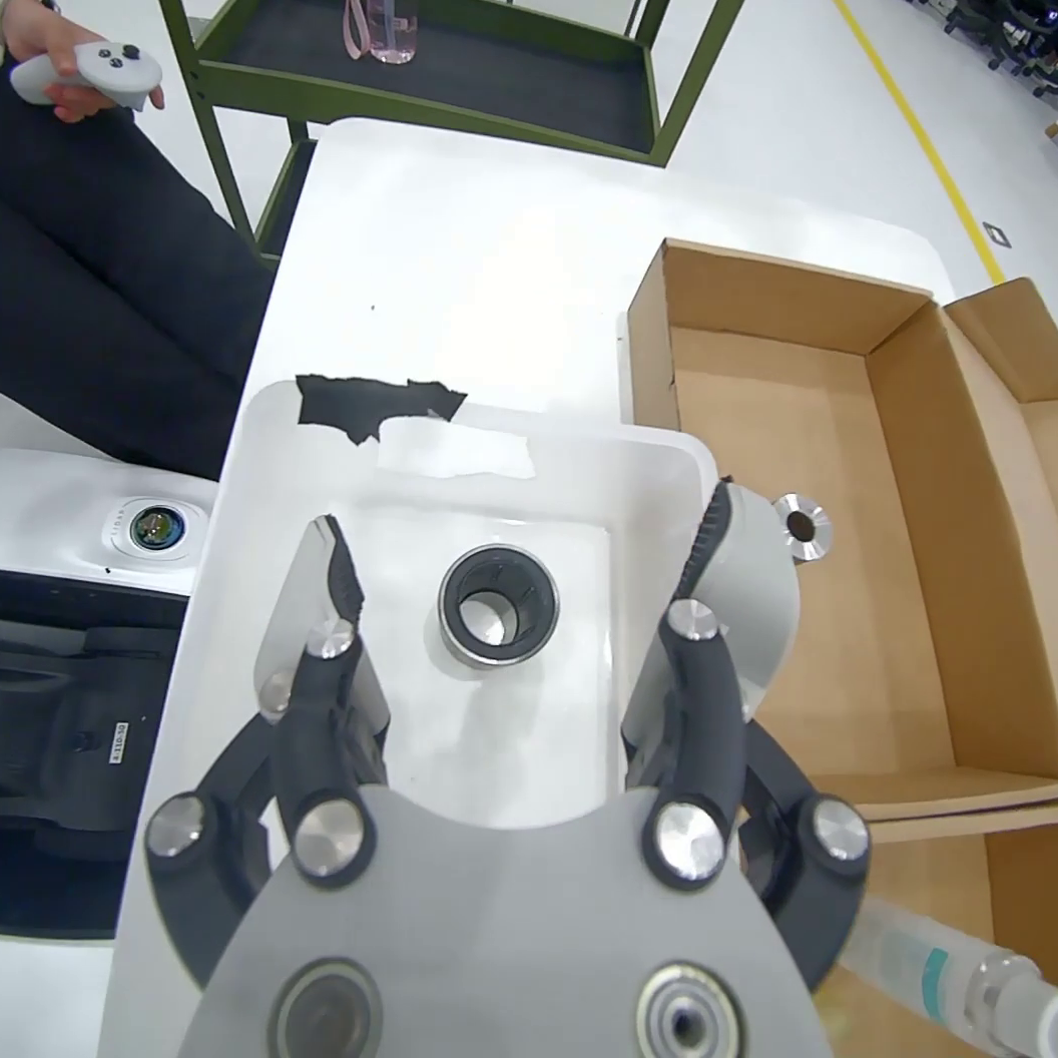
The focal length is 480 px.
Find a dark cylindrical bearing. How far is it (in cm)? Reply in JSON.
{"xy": [491, 585], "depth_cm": 22.6}
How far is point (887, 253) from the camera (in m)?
0.430
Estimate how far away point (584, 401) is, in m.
0.326
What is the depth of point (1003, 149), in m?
1.848
